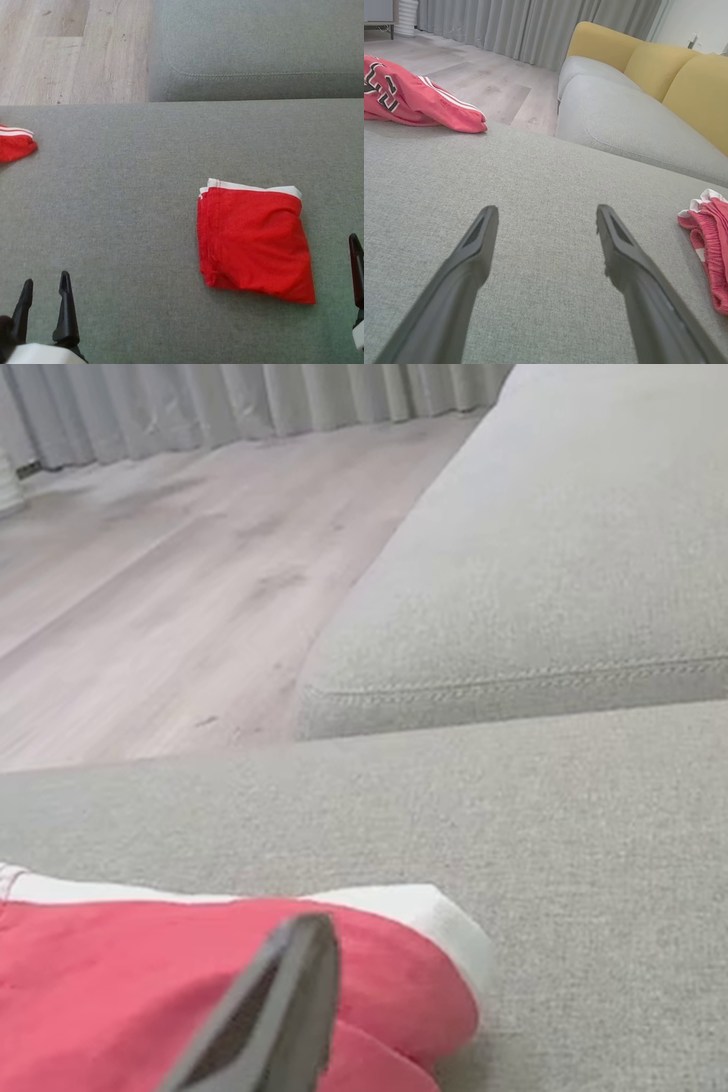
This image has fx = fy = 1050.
**What depth does the camera see pixel (170, 411) at in m? Format: JSON**
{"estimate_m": 4.16}

**Between pixel (618, 1045) and pixel (704, 366), what's closest to the camera? Format: JSON**
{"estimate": "pixel (618, 1045)"}

**How far away from the viewer does pixel (646, 655) sit in m? Format: JSON**
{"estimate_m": 0.60}

**From this vantage point, how far off is pixel (516, 480) in m? Format: JSON**
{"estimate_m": 0.93}

**Let me know the depth of pixel (0, 599). [m] Format: JSON**
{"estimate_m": 2.61}

